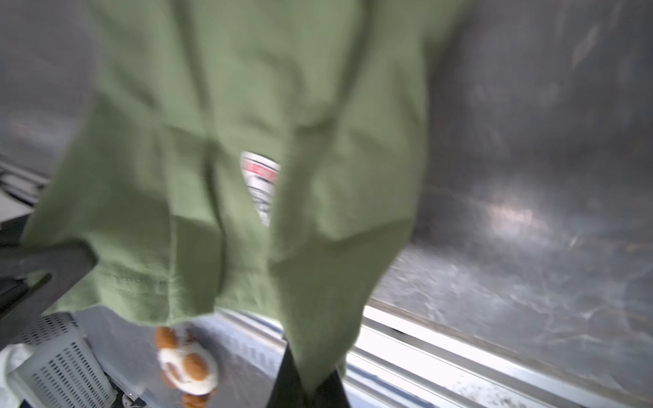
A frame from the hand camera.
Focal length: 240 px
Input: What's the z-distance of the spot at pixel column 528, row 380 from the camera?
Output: 5.2 in
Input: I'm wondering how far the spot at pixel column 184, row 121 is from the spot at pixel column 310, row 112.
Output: 3.4 in
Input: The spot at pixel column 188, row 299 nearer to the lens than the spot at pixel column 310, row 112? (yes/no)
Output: no
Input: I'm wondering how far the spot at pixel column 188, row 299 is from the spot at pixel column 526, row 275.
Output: 7.5 in
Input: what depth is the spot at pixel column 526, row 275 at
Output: 4.5 in
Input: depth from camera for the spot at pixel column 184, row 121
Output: 5.5 in
